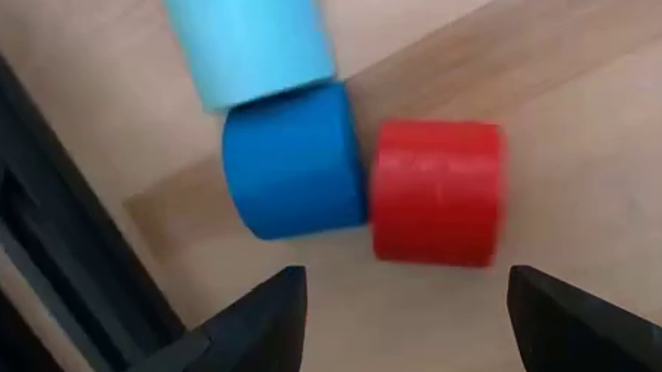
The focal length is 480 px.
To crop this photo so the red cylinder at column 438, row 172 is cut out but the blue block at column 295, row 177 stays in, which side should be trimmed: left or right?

right

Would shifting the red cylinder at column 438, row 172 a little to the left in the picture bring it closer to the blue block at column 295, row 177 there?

yes

